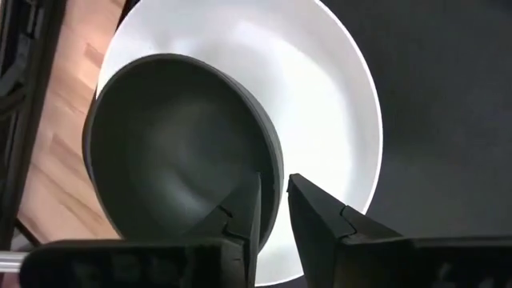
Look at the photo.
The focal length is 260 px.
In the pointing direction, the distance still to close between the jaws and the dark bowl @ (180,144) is 10 cm.
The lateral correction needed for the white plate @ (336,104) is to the right.
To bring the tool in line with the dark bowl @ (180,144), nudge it left.
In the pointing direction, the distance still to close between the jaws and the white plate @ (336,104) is 10 cm.
